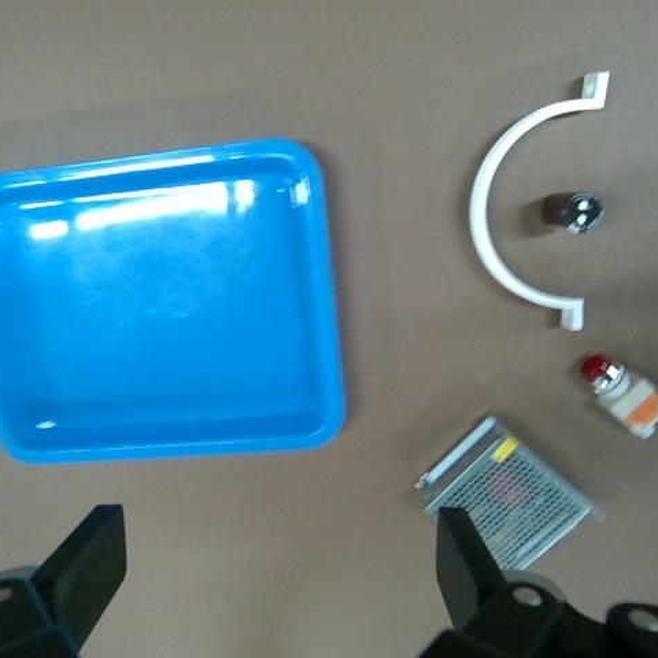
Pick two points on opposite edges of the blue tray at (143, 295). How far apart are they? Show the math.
Actual size ~ 25.9 cm
Edges: (124, 158), (154, 455)
Size in pixels = sqrt((154 - 124)**2 + (455 - 158)**2) = 299 px
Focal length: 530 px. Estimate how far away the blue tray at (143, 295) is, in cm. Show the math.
Depth = focal length * actual size / size in pixels = 530 * 25.9 / 299 = 45.9 cm
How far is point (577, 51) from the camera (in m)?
0.408
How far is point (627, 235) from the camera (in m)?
0.438
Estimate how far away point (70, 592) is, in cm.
11.8
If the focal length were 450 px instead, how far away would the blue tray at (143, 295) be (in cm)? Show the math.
Depth = focal length * actual size / size in pixels = 450 * 25.9 / 299 = 39.0 cm
